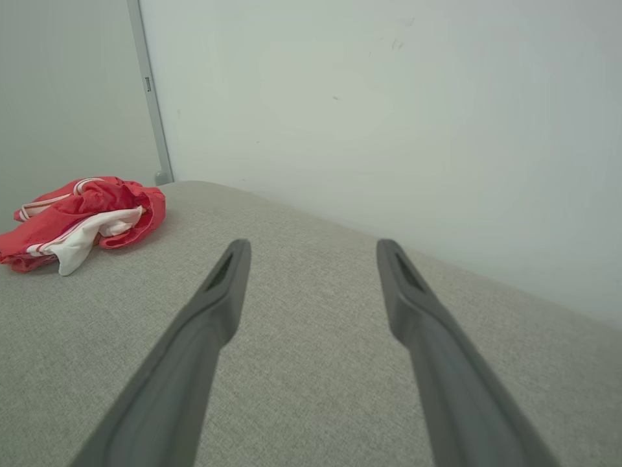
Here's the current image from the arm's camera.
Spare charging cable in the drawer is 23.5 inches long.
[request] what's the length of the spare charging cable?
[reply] 23.5 inches
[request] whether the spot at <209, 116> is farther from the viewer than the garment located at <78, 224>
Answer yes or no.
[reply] yes
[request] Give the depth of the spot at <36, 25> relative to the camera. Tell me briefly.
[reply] 64.8 cm from the camera.
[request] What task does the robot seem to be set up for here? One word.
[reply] laundry
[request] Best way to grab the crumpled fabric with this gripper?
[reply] pinch a raised fold
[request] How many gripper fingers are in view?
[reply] There are two gripper fingers.
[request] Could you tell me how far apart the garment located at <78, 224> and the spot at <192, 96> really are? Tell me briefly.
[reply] Best guess: 55.1 cm.
